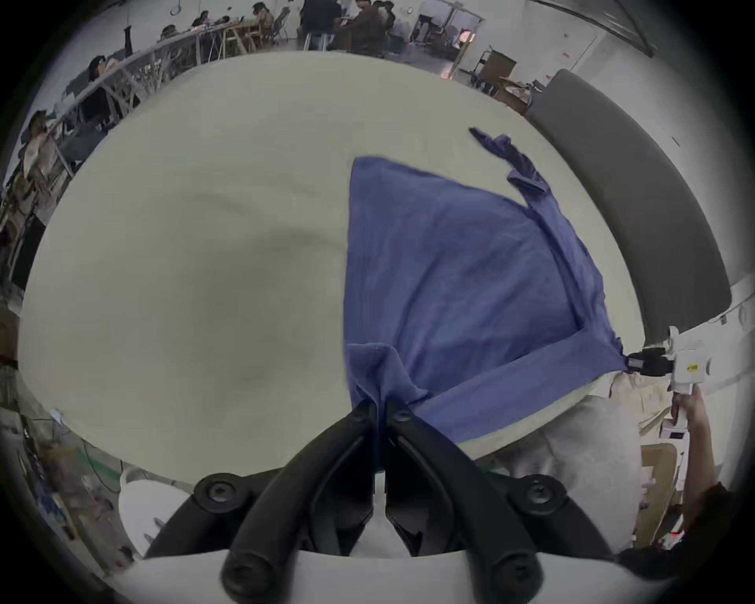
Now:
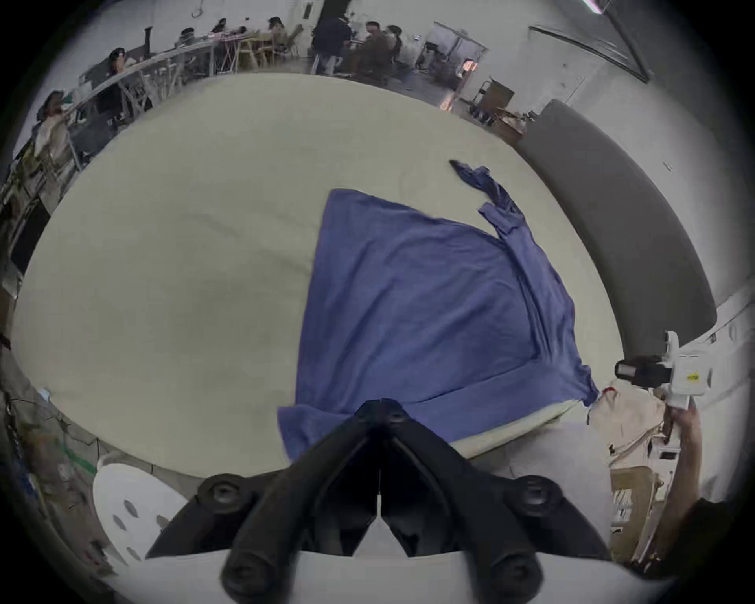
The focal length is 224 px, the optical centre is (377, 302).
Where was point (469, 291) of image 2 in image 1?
[511, 262]
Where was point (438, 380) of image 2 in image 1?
[492, 358]
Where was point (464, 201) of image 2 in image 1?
[491, 170]
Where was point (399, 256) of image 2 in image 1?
[439, 226]
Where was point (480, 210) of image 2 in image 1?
[508, 179]
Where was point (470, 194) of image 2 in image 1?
[495, 162]
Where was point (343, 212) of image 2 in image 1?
[373, 181]
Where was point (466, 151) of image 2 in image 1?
[482, 120]
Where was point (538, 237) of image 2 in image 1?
[563, 206]
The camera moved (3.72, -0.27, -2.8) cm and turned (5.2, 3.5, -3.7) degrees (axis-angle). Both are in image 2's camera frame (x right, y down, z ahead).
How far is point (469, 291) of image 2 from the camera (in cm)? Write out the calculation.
Same point in image 1: (511, 262)
Lens distortion: too large to triangulate
Depth ≈ 32.9 cm
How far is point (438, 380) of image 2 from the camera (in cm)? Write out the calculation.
Same point in image 1: (492, 358)
Lens distortion: too large to triangulate
Depth ≈ 25.5 cm
